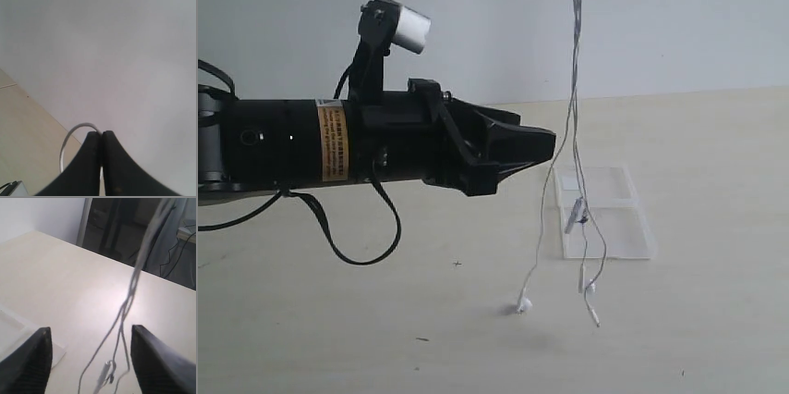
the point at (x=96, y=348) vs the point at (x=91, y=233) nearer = the point at (x=96, y=348)
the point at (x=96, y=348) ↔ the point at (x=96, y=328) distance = 5.7 cm
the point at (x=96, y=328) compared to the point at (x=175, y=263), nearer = the point at (x=96, y=328)
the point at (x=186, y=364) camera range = 7.8 cm
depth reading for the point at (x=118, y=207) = 240.0 cm
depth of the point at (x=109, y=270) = 69.7 cm
